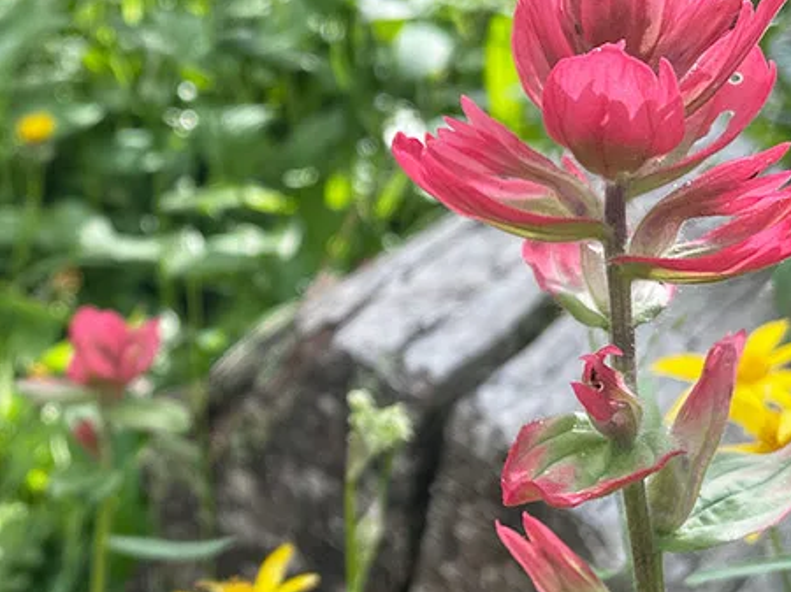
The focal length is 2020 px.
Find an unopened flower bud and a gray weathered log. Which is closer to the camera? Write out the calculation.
Unopened flower bud: pixel (609, 396), depth ≈ 33.0 cm
Gray weathered log: pixel (456, 557), depth ≈ 57.8 cm
Depths: 33.0 < 57.8
Closer: unopened flower bud
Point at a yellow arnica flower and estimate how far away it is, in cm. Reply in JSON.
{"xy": [763, 373], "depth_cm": 45.6}
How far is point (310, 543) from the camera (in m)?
0.643
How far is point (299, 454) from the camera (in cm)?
65.4
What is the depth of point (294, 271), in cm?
80.8
